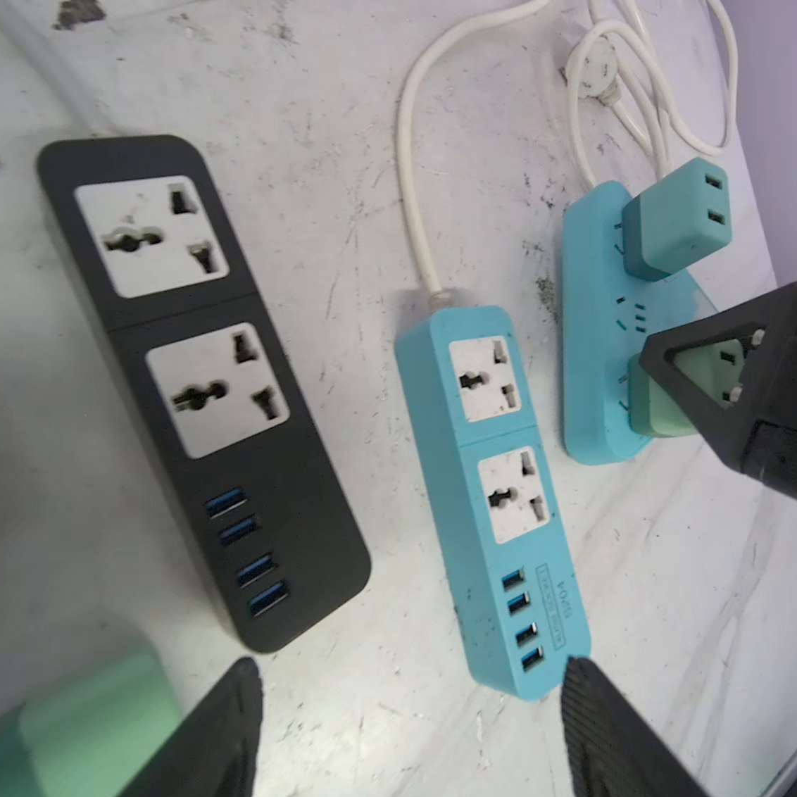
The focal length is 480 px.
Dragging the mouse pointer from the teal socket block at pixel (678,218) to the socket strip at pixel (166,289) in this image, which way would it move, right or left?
left

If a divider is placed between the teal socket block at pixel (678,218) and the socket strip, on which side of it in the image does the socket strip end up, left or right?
left

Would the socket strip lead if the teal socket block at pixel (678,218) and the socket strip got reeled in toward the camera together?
yes

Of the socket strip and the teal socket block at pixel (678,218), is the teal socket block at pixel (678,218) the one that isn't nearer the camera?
yes

